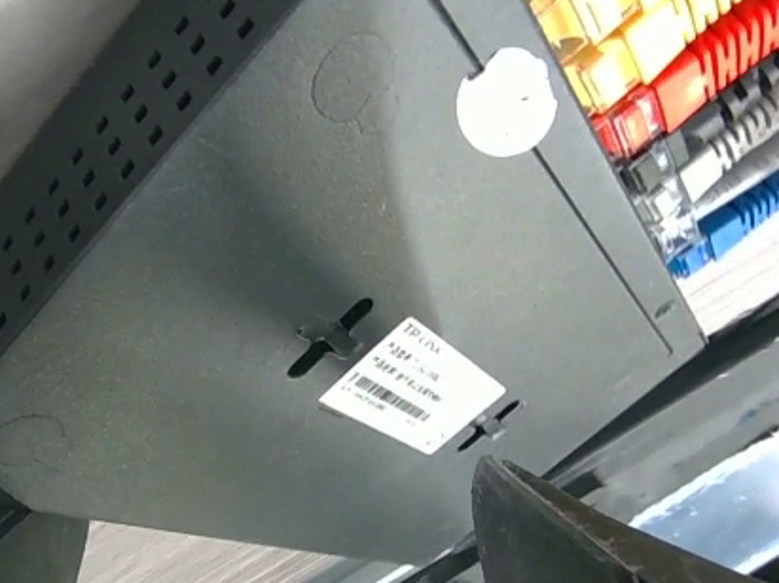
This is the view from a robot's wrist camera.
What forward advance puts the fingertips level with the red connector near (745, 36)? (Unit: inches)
1.9 in
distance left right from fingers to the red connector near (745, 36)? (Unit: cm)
8.4 cm to the right
